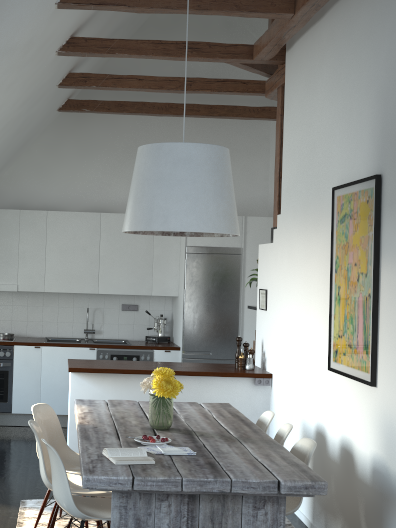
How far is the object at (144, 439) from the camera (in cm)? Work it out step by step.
Edges: (128, 439), (163, 439)
True size ~ 19.2 cm
Size in the image = 163 - 128 = 35 px
Focal length ~ 890 px
Depth = focal length * true size / size in the image = 890 * 19.2 / 35 = 488.2 cm
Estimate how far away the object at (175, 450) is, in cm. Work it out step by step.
Edges: (156, 451), (194, 451)
True size ~ 19.5 cm
Size in the image = 194 - 156 = 38 px
Depth = focal length * true size / size in the image = 890 * 19.5 / 38 = 456.7 cm
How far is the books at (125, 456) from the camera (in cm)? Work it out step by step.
Edges: (104, 456), (151, 456)
True size ~ 23.3 cm
Size in the image = 151 - 104 = 47 px
Depth = focal length * true size / size in the image = 890 * 23.3 / 47 = 441.2 cm
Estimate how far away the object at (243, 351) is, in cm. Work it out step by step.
Edges: (241, 337), (238, 371)
True size ~ 29.7 cm
Size in the image = sqrt((241 - 238)**2 + (371 - 337)**2) = 34 px
Depth = focal length * true size / size in the image = 890 * 29.7 / 34 = 777.4 cm
